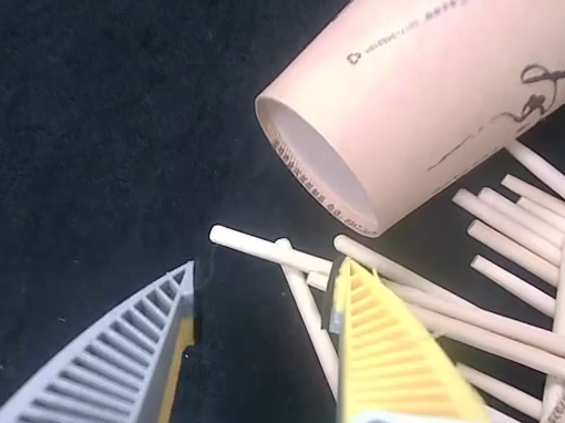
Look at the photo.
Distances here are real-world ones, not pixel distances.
Query: Any idea how far point x=519, y=218 is from point x=515, y=343?
Result: Roughly 43mm in a straight line.
Query: Any idea how far point x=557, y=344 is from point x=480, y=148?
Result: Roughly 66mm in a straight line.
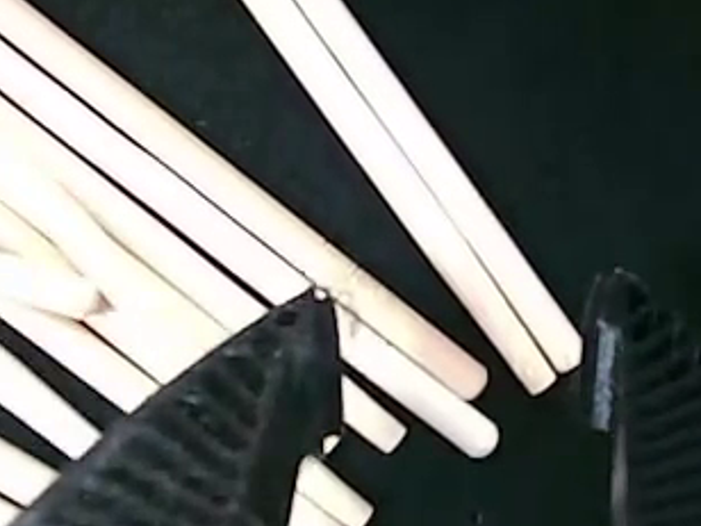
Query: Any idea how far point x=686, y=483 is from point x=351, y=178?
Result: Roughly 70mm in a straight line.
Query: Any idea how far point x=328, y=488 is from point x=506, y=322?
Result: Roughly 35mm in a straight line.
